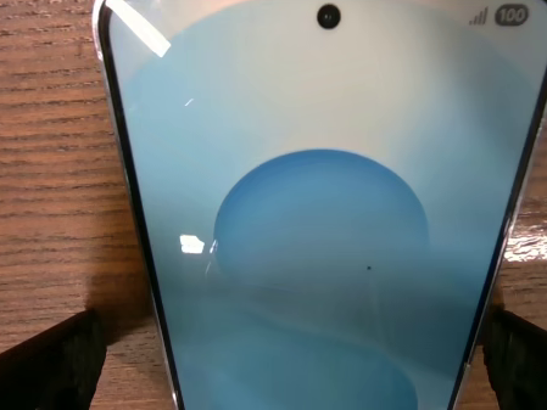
I need to point straight at the phone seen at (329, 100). How much left/right, how much up/down in inches?
Answer: Right 0.2 in / up 2.2 in.
